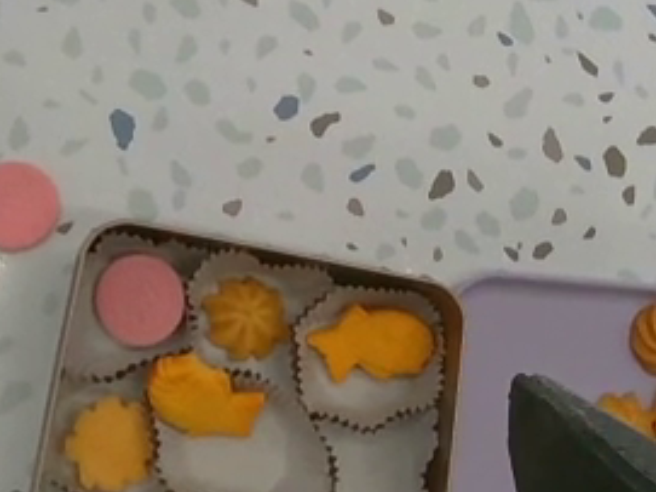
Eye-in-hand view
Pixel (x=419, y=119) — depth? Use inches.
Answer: It's about 20.9 inches away.
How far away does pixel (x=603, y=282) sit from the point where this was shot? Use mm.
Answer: 534 millimetres or so.
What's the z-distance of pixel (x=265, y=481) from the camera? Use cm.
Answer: About 46.2 centimetres.
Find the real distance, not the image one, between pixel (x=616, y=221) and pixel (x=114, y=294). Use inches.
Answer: I'd say 11.4 inches.
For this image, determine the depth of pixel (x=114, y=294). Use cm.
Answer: Depth: 44.7 centimetres.
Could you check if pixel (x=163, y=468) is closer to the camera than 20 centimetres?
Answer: no
